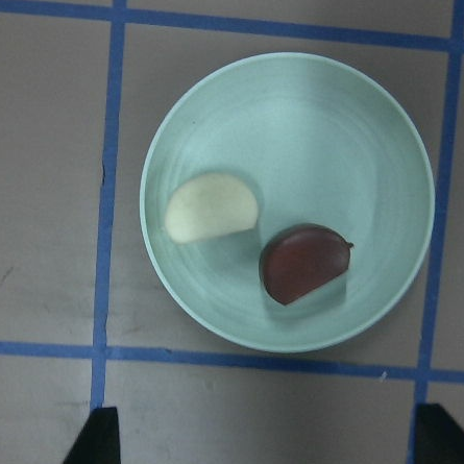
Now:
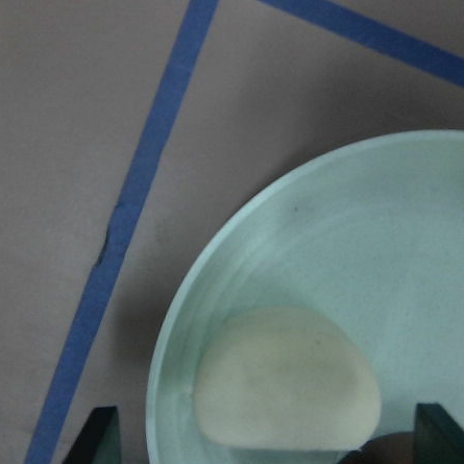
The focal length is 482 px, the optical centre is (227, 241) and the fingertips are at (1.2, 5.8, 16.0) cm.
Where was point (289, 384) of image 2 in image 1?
[206, 200]
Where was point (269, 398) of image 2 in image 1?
[198, 210]
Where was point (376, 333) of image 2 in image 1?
[260, 178]
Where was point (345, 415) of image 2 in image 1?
[239, 209]
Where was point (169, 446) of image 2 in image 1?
[163, 260]
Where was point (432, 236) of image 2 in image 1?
[273, 117]
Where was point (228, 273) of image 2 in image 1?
[169, 166]
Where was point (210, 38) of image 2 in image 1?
[126, 50]
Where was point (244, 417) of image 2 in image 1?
[189, 223]
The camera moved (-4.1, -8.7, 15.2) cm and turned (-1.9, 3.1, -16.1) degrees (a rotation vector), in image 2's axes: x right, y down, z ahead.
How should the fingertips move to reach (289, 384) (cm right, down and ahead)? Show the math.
Same point in image 1: (206, 200)
Lens distortion: small
Corrected for the turn = (206, 200) rotated by (1.9, -3.1, 16.1) degrees = (195, 176)
Parallax in y = 176 - 384 = -208 px
Pixels from centre = 176 - 241 = -65 px
Depth = (focal length × move down - pixels from centre × move ahead) / parallax = (482 × (-8.7) - (-65) × 15.2) / (-208) = (-4193.4 - (-988)) / (-208) = -3205.4 / (-208) = 15.4 cm
Right of the camera = (x - centre x) × depth / focal length = (289 - 227) × 15.4 / 482 = 2.0 cm
Down from the camera = (y - centre y) × depth / focal length = (384 - 241) × 15.4 / 482 = 4.6 cm
From the fingertips = (right, down, depth) - fingertips = (2.0, 4.6, 15.4) - (1.2, 5.8, 16.0) = (0.8, -1.2, -0.6) cm
If I closed now, would that point be between the fingertips? maybe
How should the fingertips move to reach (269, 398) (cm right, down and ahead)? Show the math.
Same point in image 1: (198, 210)
Lens distortion: small
Corrected for the turn = (198, 210) rotated by (1.9, -3.1, 16.1) degrees = (184, 183)
Parallax in y = 183 - 398 = -215 px
Pixels from centre = 183 - 241 = -58 px
Depth = (focal length × move down - pixels from centre × move ahead) / parallax = (482 × (-8.7) - (-58) × 15.2) / (-215) = (-4193.4 - (-881.6)) / (-215) = -3311.8 / (-215) = 15.4 cm
Right of the camera = (x - centre x) × depth / focal length = (269 - 227) × 15.4 / 482 = 1.3 cm
Down from the camera = (y - centre y) × depth / focal length = (398 - 241) × 15.4 / 482 = 5.0 cm
From the fingertips = (right, down, depth) - fingertips = (1.3, 5.0, 15.4) - (1.2, 5.8, 16.0) = (0.1, -0.8, -0.6) cm
If I closed now, would that point be between the fingertips? yes
